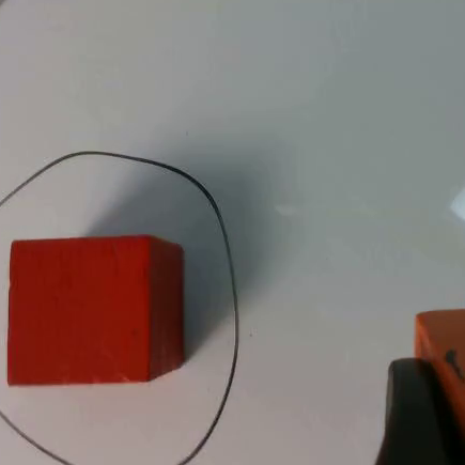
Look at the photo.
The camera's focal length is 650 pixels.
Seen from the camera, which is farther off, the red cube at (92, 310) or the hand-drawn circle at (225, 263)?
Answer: That would be the hand-drawn circle.
